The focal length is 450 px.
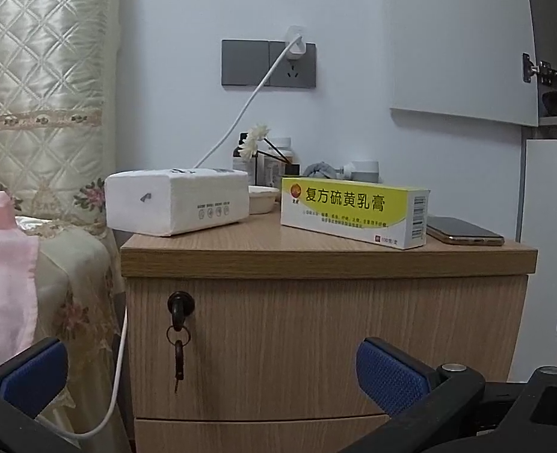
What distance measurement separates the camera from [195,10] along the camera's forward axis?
2.390ft

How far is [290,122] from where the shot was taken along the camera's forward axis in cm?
78.3

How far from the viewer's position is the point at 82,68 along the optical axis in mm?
613

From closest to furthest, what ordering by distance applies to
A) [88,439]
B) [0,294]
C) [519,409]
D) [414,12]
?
[519,409]
[0,294]
[88,439]
[414,12]

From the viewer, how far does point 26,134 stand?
0.594 metres

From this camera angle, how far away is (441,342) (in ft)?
1.317

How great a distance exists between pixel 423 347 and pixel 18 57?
680 mm

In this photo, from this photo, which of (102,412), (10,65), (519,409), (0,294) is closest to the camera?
(519,409)

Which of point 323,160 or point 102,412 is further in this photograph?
point 323,160

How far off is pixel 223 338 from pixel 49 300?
176mm

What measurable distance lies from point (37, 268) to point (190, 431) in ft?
0.716

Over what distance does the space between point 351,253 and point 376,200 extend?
56 mm

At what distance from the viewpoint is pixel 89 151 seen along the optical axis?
0.632 metres

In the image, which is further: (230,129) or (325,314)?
(230,129)

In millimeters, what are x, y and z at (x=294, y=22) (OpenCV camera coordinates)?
(37, -368, 756)

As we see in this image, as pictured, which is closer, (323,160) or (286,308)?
(286,308)

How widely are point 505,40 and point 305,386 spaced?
78.7 cm

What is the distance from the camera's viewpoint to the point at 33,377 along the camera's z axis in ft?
0.340

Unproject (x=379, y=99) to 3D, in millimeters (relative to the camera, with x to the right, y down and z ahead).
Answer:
(192, -233, 797)

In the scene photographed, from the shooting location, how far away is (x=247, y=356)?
37.8 cm

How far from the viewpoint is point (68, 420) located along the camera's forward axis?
359mm

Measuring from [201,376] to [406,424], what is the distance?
0.328 metres

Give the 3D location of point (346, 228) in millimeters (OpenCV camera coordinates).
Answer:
(64, 2, 415)
